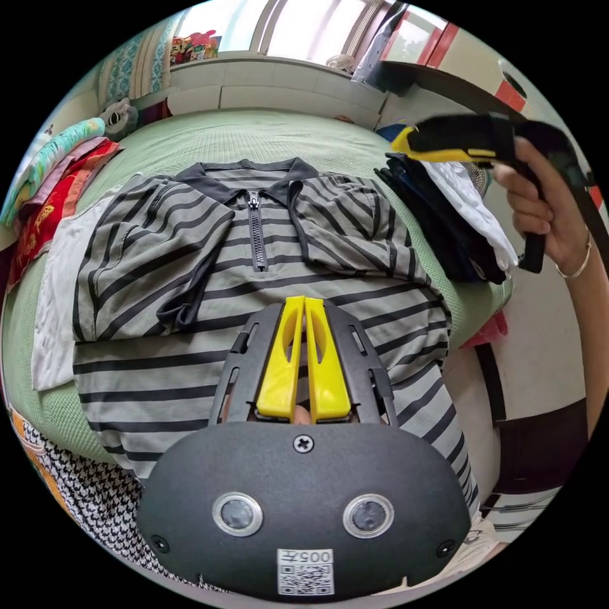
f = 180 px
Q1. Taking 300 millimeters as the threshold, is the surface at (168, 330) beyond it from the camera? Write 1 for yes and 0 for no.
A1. 0

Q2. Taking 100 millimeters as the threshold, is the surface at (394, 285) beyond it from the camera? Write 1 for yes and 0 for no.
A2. 1

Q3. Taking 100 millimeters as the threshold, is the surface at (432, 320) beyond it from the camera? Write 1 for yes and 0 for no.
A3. 1

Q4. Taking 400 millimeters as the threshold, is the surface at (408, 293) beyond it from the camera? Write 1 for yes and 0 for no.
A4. 0

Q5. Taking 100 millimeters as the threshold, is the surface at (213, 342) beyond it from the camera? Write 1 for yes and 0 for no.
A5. 1

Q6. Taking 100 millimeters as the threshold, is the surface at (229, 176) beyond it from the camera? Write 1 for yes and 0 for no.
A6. 1

